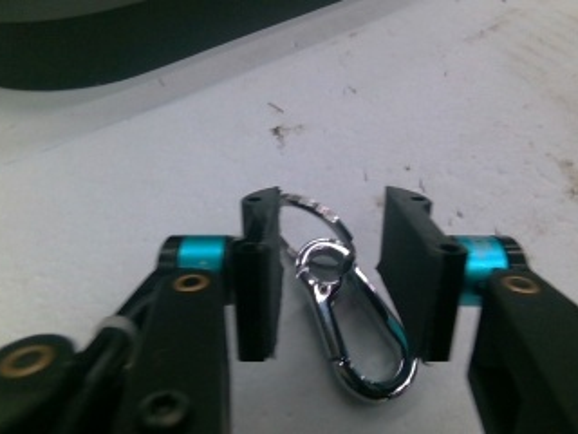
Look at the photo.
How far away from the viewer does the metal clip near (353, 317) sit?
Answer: Close to 11.8 centimeters.
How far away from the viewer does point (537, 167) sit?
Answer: Close to 15.1 centimeters.
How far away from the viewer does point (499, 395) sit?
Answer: Close to 6.6 centimeters.
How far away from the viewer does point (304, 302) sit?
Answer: Close to 12.0 centimeters.
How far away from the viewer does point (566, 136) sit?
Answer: Close to 16.1 centimeters.
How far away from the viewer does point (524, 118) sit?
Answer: Close to 16.6 centimeters.
